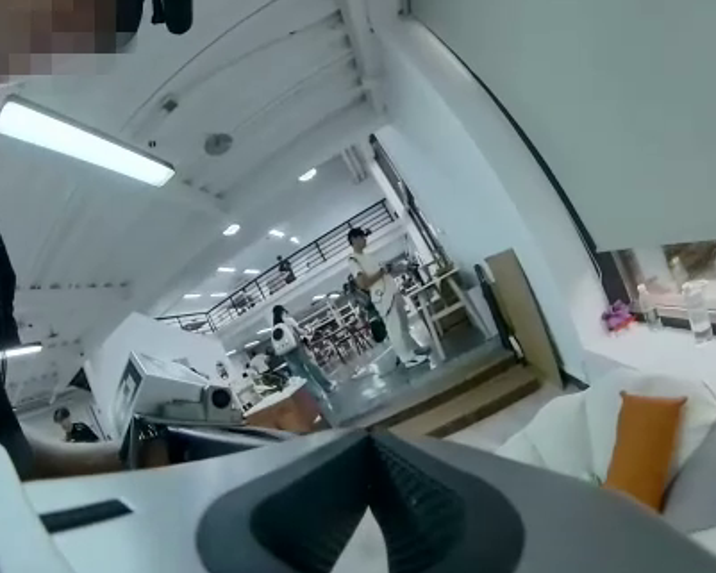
### Point (566, 366) or point (559, 238): which one is farther away from the camera?
point (566, 366)

### Point (449, 50) or point (313, 95): which one is farther away from the camera?
point (313, 95)

### Point (511, 388) or point (609, 420): which one is farther away from the camera?
point (511, 388)

### Camera-to-point (299, 388) range?
roughly 2.57 meters

### Determine the distance from point (609, 420) to point (299, 388).
roughly 2.48 meters

